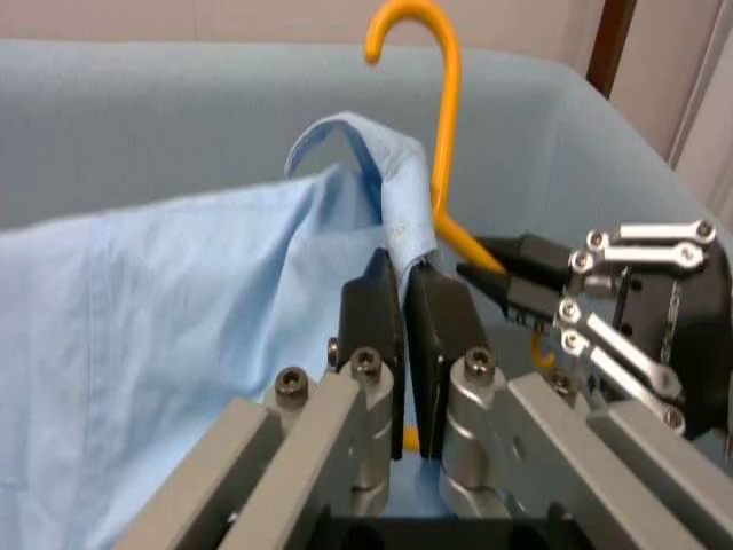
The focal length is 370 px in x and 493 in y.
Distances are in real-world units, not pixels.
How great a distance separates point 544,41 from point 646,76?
0.29m

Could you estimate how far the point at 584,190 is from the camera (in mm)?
597

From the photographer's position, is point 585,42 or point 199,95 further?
point 585,42

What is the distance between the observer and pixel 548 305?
0.20 meters

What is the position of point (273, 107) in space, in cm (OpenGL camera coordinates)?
(-11.9, 17.2, -49.6)

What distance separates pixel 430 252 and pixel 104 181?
1.589 feet

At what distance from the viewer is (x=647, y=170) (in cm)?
52.5

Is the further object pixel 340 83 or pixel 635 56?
pixel 635 56

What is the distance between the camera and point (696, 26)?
2.662 feet

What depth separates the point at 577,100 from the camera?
613mm

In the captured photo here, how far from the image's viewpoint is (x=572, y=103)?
61.6 cm

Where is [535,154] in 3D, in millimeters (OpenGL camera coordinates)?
(306, 163, -646)

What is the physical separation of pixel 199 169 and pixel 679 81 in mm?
1054

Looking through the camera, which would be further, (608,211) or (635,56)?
(635,56)

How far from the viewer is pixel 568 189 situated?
2.043 feet

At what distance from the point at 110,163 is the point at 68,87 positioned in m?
0.07

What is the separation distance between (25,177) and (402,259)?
1.697ft

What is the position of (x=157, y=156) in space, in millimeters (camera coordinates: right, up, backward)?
(-261, 117, -470)

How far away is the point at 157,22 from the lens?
1.689 feet

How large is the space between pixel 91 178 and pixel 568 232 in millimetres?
715

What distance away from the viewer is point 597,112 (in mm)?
590
